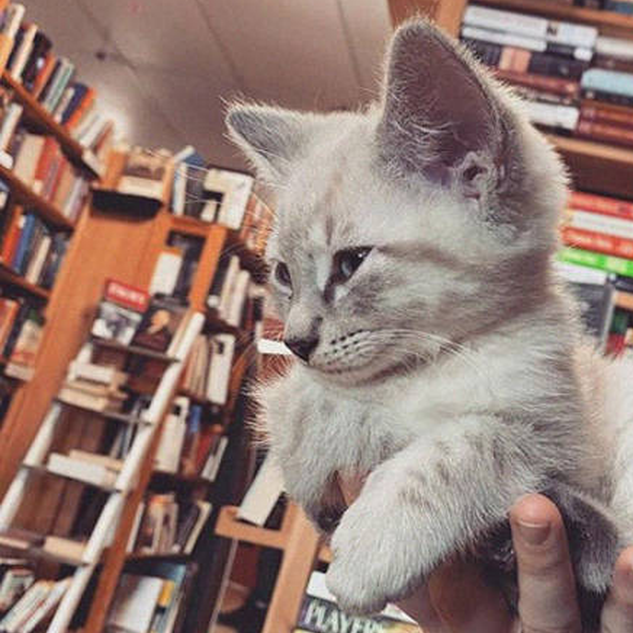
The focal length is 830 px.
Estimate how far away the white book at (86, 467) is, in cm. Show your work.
Edge pixels: (48, 457), (117, 477)
Actual size ≈ 28.7 cm
Size in the image = √((117 - 48)² + (477 - 457)²) = 72 px
Depth = focal length × actual size / size in the image = 830 × 28.7 / 72 = 330.8 cm
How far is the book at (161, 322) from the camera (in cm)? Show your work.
Edge pixels: (171, 300), (148, 349)
Actual size ≈ 24.3 cm
Size in the image = √((171 - 148)² + (349 - 300)²) = 54 px
Depth = focal length × actual size / size in the image = 830 × 24.3 / 54 = 373.5 cm
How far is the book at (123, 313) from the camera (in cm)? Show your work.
Edge pixels: (129, 286), (110, 342)
Actual size ≈ 25.9 cm
Size in the image = √((129 - 110)² + (342 - 286)²) = 59 px
Depth = focal length × actual size / size in the image = 830 × 25.9 / 59 = 364.4 cm
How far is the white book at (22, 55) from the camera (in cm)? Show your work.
Edge pixels: (32, 22), (12, 78)
Actual size ≈ 25.5 cm
Size in the image = √((32 - 12)² + (78 - 22)²) = 59 px
Depth = focal length × actual size / size in the image = 830 × 25.5 / 59 = 358.7 cm
